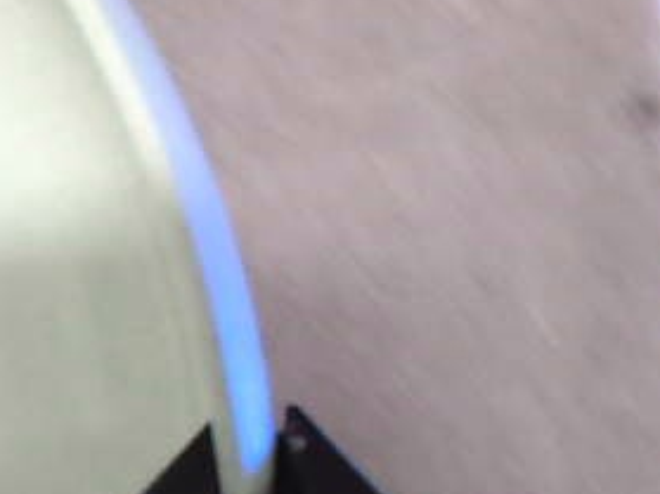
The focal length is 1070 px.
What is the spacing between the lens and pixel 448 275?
0.237 m

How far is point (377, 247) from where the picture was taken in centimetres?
24.3

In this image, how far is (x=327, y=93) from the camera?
0.836 feet

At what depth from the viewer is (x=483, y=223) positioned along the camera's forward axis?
23.8cm

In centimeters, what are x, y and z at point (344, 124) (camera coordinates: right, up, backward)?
(0.3, 2.9, -25.2)

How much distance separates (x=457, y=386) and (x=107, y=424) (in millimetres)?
96

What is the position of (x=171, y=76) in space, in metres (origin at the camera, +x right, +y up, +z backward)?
(-0.040, 0.043, -0.267)

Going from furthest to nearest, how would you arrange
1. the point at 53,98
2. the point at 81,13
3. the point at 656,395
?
the point at 656,395
the point at 53,98
the point at 81,13

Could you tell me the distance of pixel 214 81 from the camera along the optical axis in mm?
264

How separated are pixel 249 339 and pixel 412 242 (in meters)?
0.126

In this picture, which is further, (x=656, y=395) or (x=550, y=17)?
(x=550, y=17)

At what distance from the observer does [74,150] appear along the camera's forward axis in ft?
0.494

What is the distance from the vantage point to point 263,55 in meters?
0.262

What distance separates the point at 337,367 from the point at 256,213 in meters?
0.042

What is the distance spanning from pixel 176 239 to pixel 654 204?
0.146m

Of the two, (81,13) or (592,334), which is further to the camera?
(592,334)

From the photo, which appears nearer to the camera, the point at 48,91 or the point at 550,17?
the point at 48,91

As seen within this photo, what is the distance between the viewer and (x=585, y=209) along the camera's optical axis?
0.765 feet

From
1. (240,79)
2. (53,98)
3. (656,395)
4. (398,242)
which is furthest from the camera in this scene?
(240,79)

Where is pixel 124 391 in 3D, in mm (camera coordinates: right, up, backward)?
(-30, -21, -154)

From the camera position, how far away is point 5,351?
0.551 feet

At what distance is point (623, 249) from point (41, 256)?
4.96 inches

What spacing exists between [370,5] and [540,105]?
0.048m
